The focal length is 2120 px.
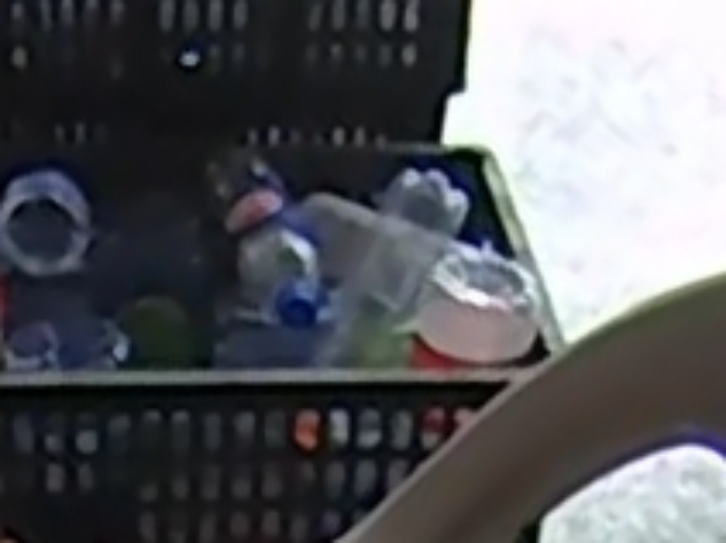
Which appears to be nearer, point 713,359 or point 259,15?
point 713,359

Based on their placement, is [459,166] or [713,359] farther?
[459,166]

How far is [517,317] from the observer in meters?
1.529

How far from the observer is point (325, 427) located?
1.561 m

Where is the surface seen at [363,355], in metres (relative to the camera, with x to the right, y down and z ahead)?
(0.000, 0.062, 1.565)

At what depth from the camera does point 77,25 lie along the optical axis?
173.8 cm

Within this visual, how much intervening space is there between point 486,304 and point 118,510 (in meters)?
0.313

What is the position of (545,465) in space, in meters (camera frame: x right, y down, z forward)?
(0.072, 0.078, 0.867)

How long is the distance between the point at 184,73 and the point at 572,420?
96.1cm

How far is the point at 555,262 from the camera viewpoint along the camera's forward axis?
2.231 m

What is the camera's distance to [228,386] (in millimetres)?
1544

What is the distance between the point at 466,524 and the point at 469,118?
61.67 inches

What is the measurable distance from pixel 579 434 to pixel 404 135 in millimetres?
988

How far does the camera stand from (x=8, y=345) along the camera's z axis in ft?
5.172

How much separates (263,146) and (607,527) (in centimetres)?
43.7

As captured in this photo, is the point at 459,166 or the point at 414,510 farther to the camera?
the point at 459,166

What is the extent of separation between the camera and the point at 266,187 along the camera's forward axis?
170.8cm

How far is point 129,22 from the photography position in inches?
69.02

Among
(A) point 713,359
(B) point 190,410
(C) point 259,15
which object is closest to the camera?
(A) point 713,359

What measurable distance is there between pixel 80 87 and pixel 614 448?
970 mm

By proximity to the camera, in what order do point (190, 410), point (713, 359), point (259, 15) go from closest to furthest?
point (713, 359), point (190, 410), point (259, 15)

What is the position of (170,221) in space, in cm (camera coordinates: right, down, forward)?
(-15.9, -4.1, 175.4)

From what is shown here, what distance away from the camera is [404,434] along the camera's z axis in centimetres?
156.0
